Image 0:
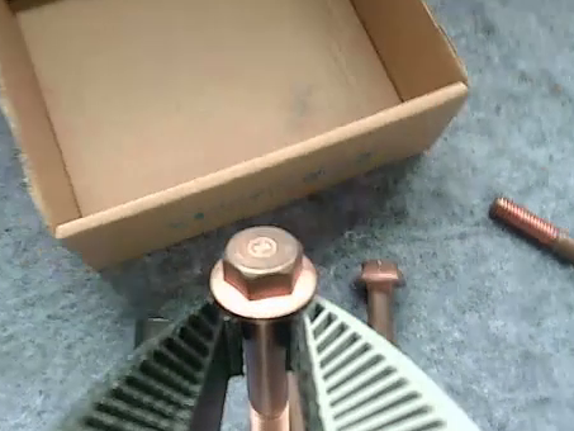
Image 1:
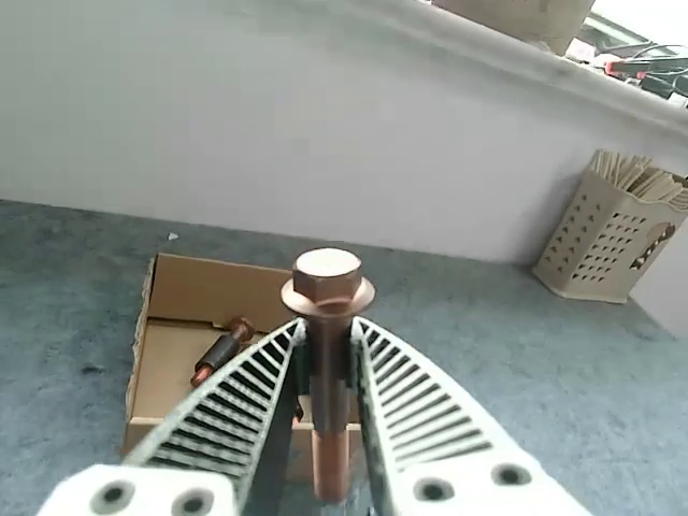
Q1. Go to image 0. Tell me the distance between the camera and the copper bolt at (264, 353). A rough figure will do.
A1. 0.12 m

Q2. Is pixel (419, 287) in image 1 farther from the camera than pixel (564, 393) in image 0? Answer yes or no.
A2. Yes

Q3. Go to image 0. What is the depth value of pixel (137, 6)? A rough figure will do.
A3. 0.26 m

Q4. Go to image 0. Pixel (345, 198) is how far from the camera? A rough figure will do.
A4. 0.25 m

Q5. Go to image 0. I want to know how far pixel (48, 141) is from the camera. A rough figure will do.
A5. 0.23 m

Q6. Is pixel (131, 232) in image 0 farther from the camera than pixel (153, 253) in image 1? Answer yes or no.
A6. No

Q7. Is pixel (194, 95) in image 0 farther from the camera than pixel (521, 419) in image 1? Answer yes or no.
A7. No

